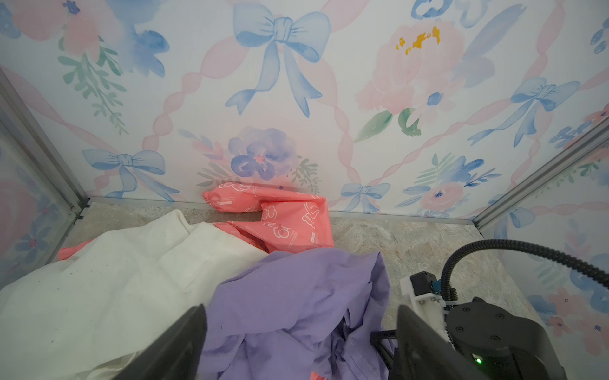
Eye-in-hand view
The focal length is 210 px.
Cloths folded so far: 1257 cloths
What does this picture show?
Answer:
It shows several crumpled cloths lying on a surface in front of panels printed with flowers and bows, with black robotic equipment at the lower right.
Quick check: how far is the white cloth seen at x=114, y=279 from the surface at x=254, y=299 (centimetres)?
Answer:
22.6
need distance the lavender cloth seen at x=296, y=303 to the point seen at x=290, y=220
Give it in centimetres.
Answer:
15.1
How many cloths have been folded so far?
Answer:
1257 cloths
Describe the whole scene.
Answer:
White, purple and coral-pink fabrics lie crumpled on a pale, mottled surface. Around them stand light panels decorated with pastel flowers, ribbons and blue bows. A black mechanical device with a ribbed cable reaches in from the right.
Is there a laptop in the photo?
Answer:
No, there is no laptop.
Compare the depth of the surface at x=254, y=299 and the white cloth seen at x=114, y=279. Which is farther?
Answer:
white cloth seen at x=114, y=279
